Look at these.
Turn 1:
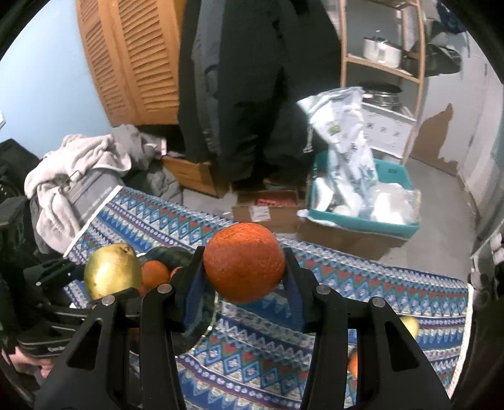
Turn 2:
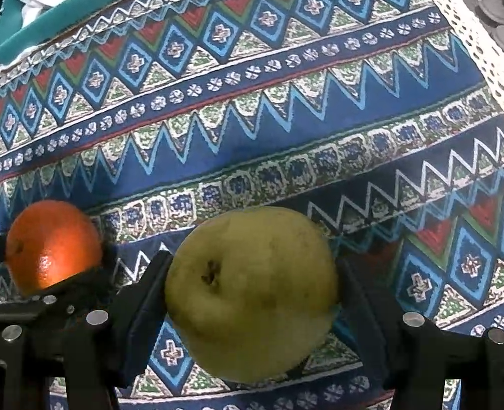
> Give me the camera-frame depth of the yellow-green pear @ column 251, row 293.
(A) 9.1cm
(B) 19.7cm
(A) 9.1cm
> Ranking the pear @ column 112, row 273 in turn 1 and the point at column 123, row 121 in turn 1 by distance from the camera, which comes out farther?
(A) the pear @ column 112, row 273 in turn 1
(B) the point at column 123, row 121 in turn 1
(B) the point at column 123, row 121 in turn 1
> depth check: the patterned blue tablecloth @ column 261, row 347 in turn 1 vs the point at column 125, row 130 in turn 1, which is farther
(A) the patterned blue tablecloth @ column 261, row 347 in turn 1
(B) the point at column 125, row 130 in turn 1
(B) the point at column 125, row 130 in turn 1
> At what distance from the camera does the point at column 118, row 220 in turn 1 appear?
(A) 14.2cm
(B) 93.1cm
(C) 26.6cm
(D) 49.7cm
(D) 49.7cm
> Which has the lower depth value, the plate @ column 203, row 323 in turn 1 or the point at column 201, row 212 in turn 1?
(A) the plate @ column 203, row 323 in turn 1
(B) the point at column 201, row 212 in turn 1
(A) the plate @ column 203, row 323 in turn 1
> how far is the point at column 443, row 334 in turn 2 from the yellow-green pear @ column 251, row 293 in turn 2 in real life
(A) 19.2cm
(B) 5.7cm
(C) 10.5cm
(B) 5.7cm
